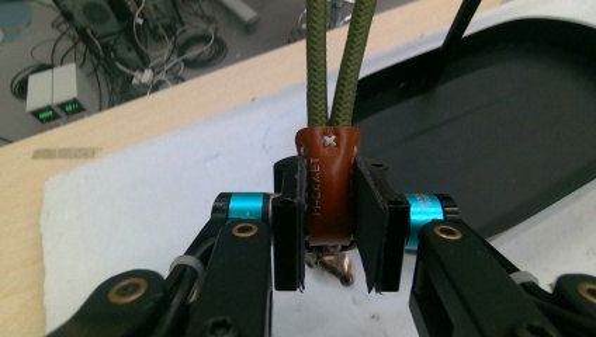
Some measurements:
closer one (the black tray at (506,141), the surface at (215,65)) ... The black tray at (506,141).
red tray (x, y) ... Can't see any red tray.
